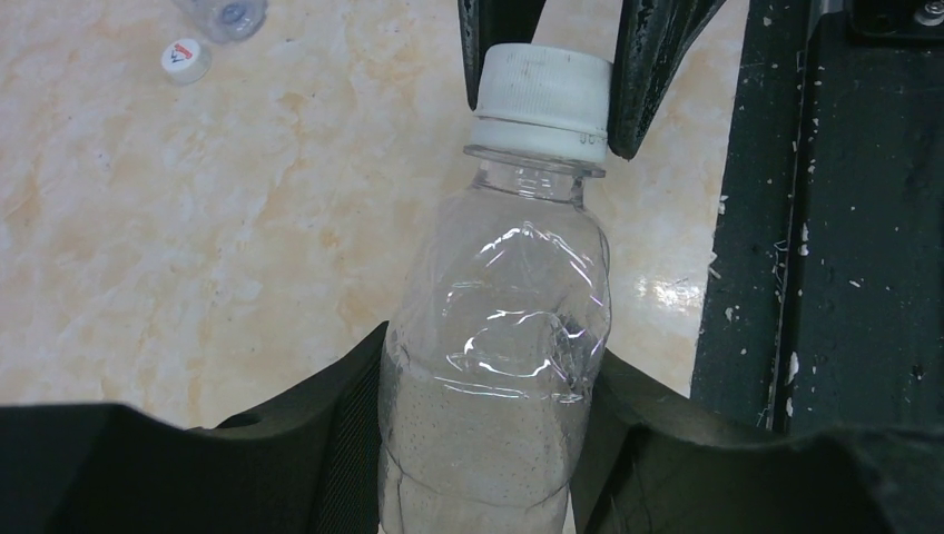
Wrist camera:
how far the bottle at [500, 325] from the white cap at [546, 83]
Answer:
Roughly 47 mm.
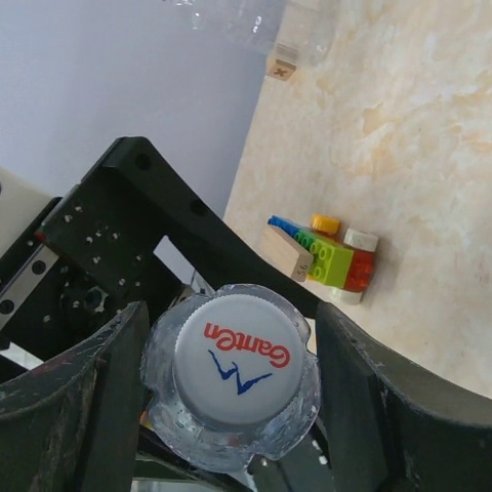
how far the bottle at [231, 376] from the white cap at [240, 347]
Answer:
Roughly 7 mm.
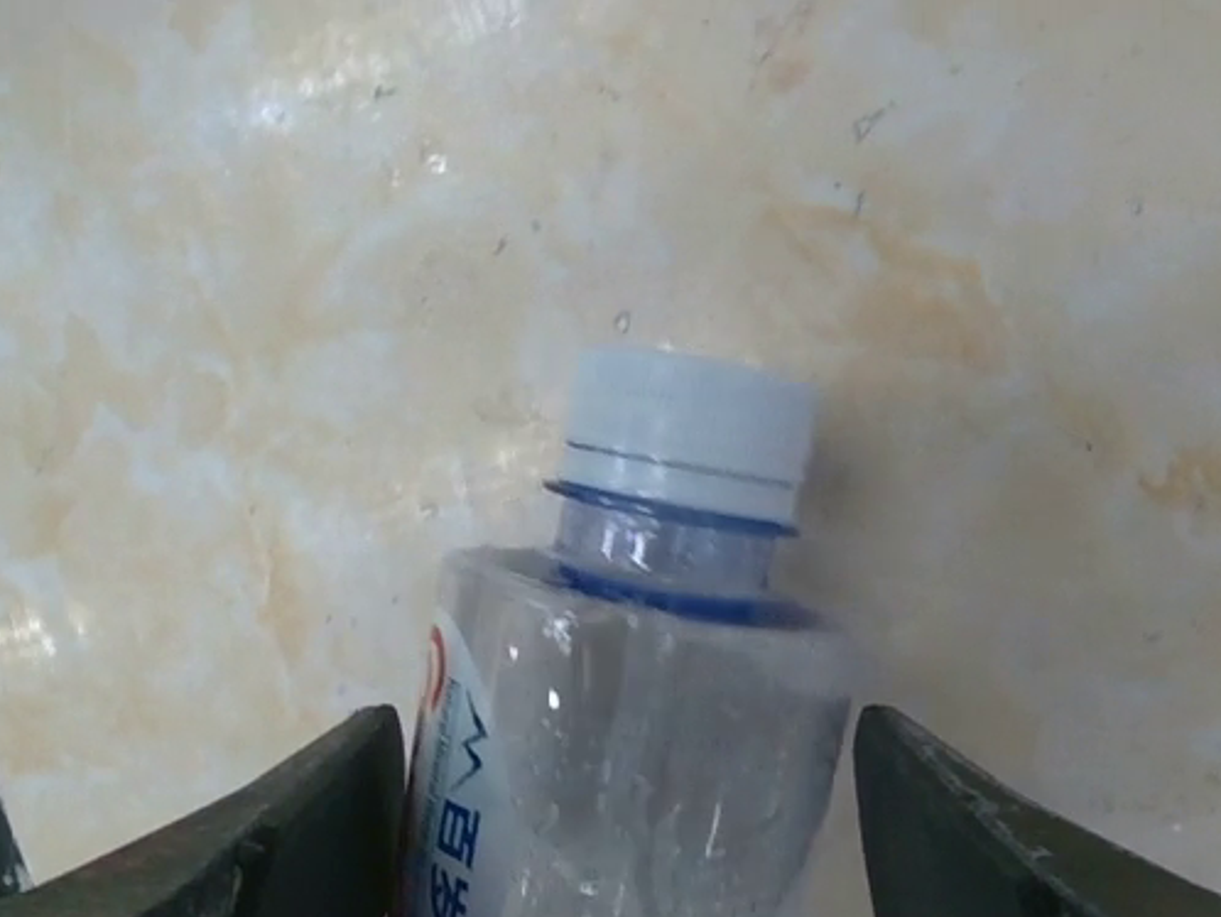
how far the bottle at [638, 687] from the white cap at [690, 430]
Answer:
Roughly 30 mm.
